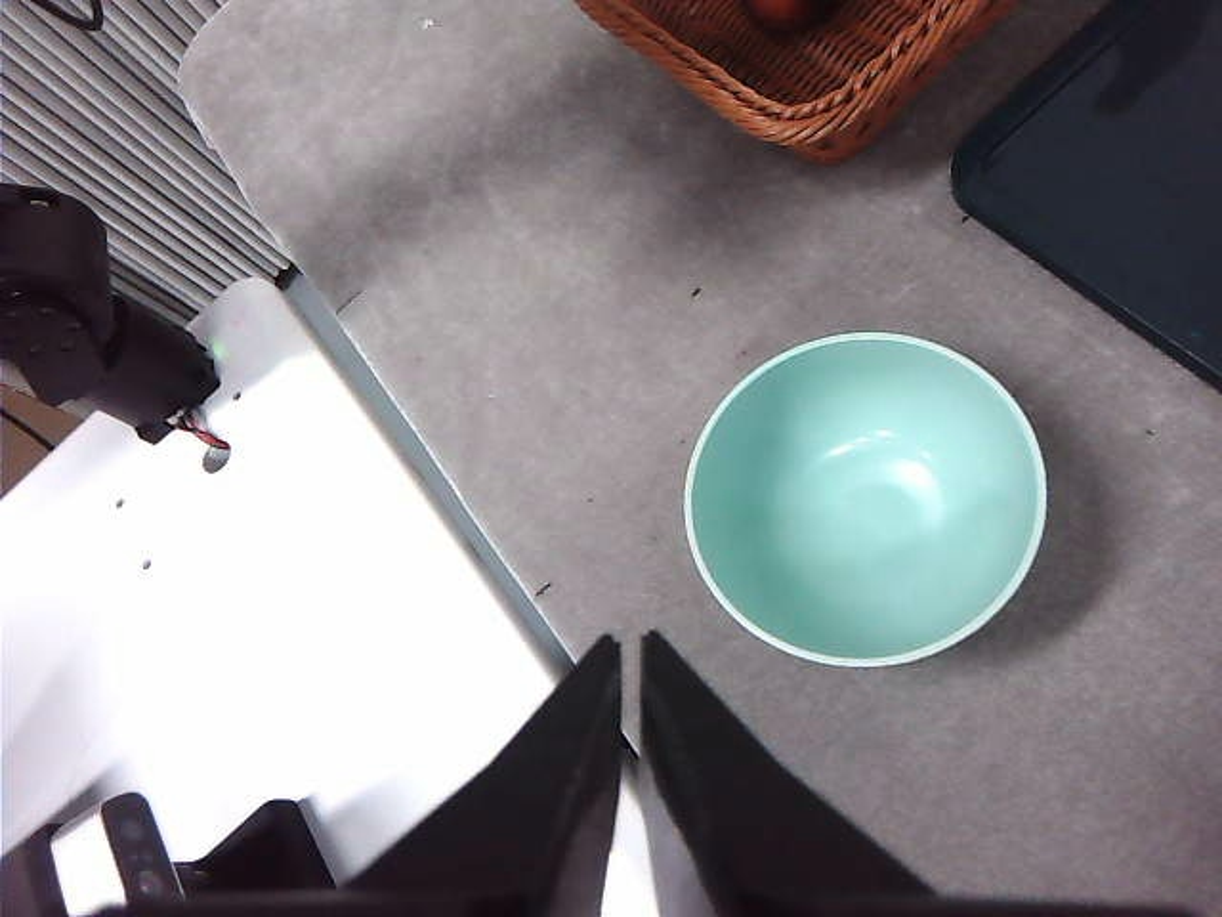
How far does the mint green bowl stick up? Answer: about 57 mm
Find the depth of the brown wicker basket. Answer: about 418 mm
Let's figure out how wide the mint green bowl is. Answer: about 117 mm
